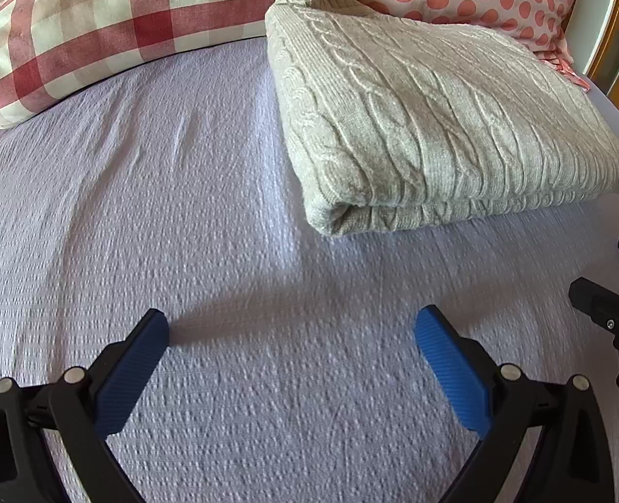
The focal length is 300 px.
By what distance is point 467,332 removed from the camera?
0.356ft

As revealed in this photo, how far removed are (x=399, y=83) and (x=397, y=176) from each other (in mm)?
41

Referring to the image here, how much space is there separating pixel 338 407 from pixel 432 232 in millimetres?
87

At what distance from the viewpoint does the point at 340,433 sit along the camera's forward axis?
9.0 cm

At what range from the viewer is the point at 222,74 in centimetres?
18.8

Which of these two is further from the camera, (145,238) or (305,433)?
(145,238)

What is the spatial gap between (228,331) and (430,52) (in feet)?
0.540

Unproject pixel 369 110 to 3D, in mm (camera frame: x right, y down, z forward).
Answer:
(23, -51, 99)

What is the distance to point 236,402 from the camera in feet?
0.305

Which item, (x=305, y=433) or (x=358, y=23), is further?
(x=358, y=23)

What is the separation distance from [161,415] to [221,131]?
14.8cm

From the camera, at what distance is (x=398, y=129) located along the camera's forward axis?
0.097m

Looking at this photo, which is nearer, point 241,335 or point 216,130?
point 241,335

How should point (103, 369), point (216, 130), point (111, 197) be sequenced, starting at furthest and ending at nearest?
point (216, 130), point (111, 197), point (103, 369)

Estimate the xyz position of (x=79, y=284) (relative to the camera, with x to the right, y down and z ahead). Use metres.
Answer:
(-0.105, 0.018, 0.105)

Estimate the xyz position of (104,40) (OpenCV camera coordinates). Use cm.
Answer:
(-17.0, -17.3, 15.5)

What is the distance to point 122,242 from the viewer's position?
0.118 m

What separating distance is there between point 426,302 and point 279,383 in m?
0.066

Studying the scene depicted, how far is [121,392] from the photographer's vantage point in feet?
0.213

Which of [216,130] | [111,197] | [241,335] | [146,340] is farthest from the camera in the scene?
[216,130]

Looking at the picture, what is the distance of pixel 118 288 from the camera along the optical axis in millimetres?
108

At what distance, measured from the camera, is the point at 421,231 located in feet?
0.428

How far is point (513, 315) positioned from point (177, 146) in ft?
0.637
